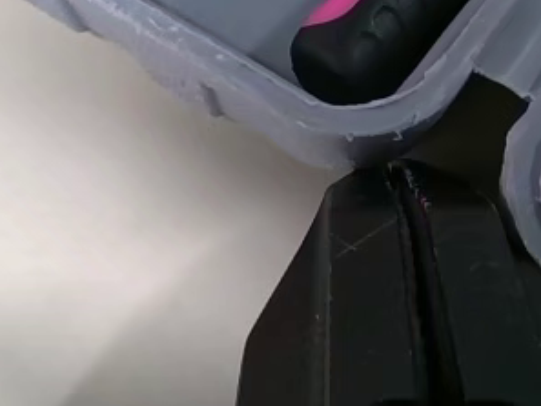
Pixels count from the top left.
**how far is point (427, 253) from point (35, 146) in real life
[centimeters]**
6.0 centimeters

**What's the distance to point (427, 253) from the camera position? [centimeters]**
7.3 centimeters

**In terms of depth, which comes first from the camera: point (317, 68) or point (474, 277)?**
point (474, 277)

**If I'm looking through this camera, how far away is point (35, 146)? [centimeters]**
10.4 centimeters

